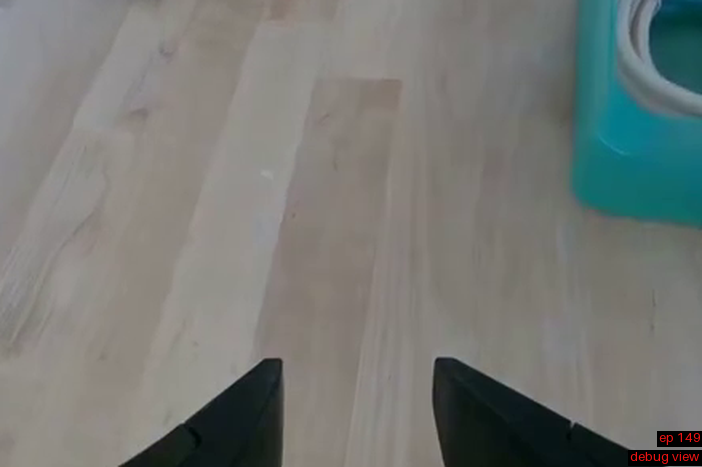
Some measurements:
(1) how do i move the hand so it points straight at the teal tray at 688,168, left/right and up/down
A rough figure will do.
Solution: 14 cm to the right, then 3 cm up
